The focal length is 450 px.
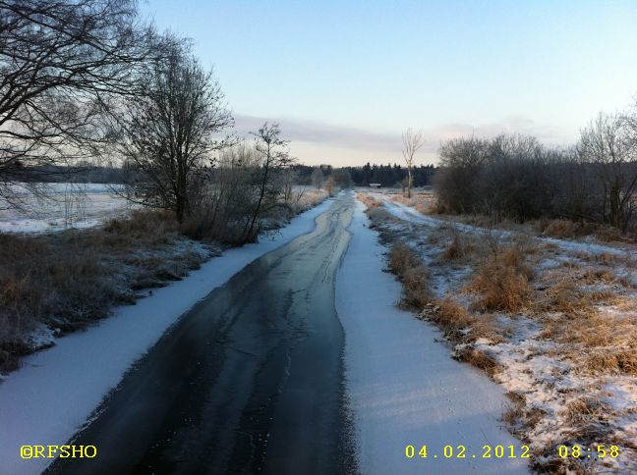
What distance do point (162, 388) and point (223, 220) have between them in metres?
13.9

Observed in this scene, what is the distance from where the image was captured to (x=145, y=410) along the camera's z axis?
5.27m

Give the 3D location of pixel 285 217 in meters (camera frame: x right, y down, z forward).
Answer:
(-2.37, -1.45, 32.28)

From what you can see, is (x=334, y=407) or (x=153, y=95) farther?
(x=153, y=95)

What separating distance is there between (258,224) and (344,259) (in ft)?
20.4

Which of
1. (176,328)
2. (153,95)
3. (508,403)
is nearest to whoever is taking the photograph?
(508,403)

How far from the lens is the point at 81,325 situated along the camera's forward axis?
7.76m

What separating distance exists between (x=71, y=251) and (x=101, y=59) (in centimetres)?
487

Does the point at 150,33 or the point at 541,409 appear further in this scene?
the point at 150,33

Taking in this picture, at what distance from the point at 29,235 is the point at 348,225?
20.6 metres

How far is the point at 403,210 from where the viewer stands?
38969 mm

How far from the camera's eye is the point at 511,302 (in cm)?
870

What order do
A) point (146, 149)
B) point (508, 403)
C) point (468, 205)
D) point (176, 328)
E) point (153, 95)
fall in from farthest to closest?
point (468, 205)
point (146, 149)
point (153, 95)
point (176, 328)
point (508, 403)

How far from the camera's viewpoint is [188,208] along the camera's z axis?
19.6 metres

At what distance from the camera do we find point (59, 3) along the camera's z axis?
766 centimetres

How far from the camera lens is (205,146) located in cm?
1941

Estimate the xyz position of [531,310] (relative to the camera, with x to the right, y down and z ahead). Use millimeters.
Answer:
(3942, 1357, 8305)

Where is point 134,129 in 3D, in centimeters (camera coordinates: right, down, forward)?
(-646, -381, 1571)

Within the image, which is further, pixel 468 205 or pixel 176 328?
pixel 468 205

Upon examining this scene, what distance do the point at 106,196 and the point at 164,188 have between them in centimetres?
3662

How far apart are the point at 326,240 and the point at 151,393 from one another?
17.6 metres

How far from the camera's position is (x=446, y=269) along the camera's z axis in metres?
13.0

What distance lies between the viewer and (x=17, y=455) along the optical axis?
169 inches
